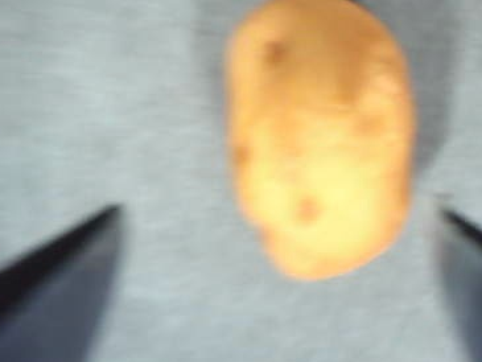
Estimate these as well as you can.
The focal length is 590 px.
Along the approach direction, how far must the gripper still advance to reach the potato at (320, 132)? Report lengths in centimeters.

3.9 centimeters

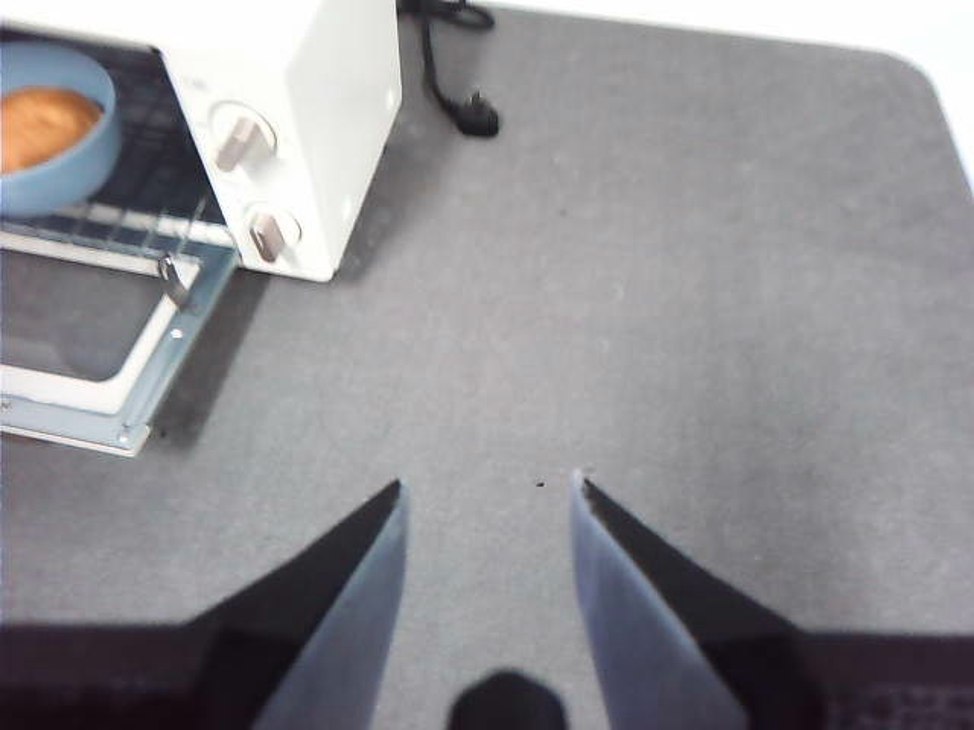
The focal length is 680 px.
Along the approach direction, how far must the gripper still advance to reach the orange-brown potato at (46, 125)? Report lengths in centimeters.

30.9 centimeters

